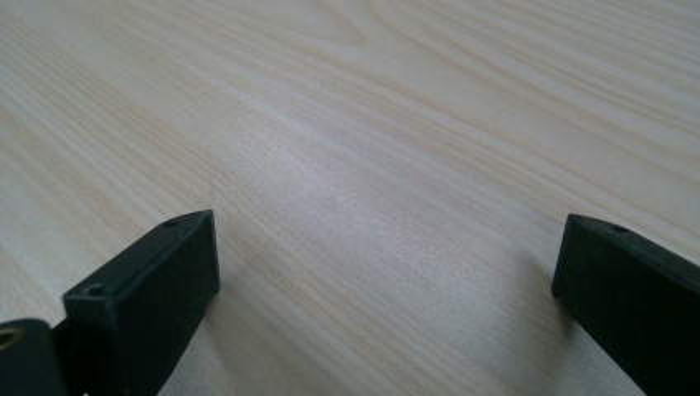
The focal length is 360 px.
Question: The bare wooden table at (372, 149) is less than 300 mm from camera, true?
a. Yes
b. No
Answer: a. Yes

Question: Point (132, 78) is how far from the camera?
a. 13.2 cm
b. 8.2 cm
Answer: a. 13.2 cm

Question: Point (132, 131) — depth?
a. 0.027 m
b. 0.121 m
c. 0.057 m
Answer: b. 0.121 m

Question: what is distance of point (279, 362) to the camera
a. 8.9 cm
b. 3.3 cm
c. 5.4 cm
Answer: a. 8.9 cm

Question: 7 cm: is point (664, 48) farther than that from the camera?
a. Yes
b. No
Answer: a. Yes

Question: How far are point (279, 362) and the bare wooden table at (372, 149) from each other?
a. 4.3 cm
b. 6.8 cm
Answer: b. 6.8 cm

